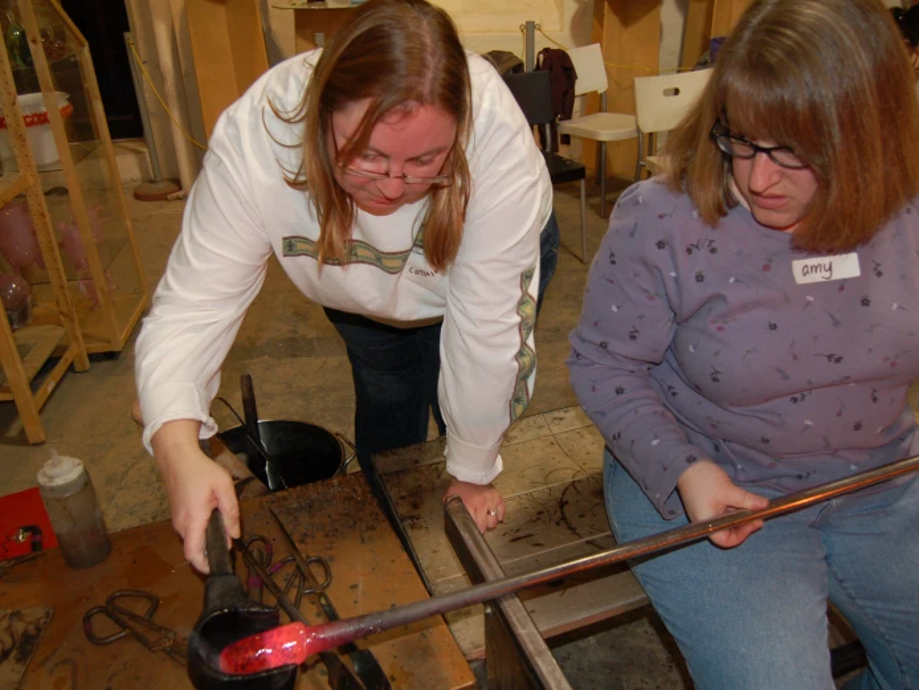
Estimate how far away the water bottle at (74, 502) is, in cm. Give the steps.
Endpoints: (52, 449), (91, 565)
Physical span ≈ 22.3 cm
Apparent span = √((91 - 52)² + (565 - 449)²) = 122 px
Focal length ≈ 780 px
Distance = focal length · physical span / apparent span = 780 · 22.3 / 122 = 142.6 cm
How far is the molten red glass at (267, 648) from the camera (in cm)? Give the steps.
Endpoints: (217, 664), (311, 639)
Physical span ≈ 11.6 cm
Apparent span = √((311 - 217)² + (664 - 639)²) = 97 px
Distance = focal length · physical span / apparent span = 780 · 11.6 / 97 = 93.3 cm
